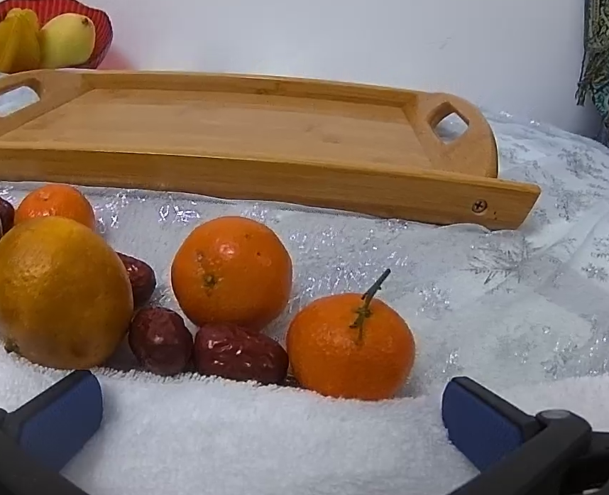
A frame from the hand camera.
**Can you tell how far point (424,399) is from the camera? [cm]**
It's about 15.5 centimeters away.

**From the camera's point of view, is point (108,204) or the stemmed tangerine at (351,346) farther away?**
It's point (108,204).

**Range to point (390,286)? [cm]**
Point (390,286) sits about 21.3 centimeters away.

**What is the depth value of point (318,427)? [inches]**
Maybe 5.4 inches.

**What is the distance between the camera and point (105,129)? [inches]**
Maybe 13.6 inches.

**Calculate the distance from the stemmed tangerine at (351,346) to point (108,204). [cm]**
About 15.6 centimeters apart.

